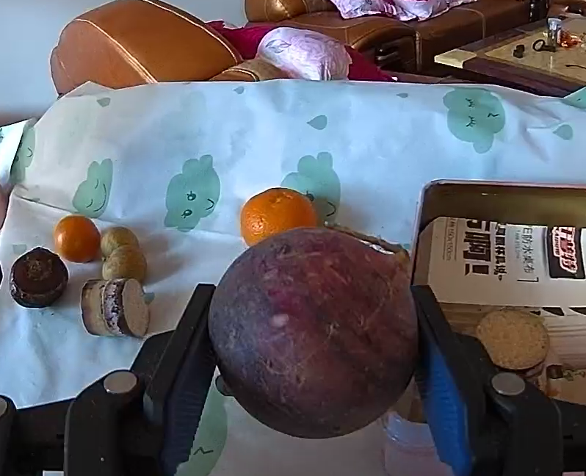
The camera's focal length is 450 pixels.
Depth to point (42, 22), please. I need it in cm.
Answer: About 183 cm.
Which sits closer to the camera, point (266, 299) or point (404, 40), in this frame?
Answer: Should be point (266, 299).
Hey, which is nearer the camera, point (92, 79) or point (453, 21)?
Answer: Point (92, 79) is closest.
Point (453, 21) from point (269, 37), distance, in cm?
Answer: That's roughly 147 cm.
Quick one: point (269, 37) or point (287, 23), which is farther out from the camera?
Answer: Point (287, 23) lies farther out.
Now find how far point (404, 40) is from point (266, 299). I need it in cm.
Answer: I get 227 cm.
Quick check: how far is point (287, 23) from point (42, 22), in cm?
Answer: Approximately 130 cm.
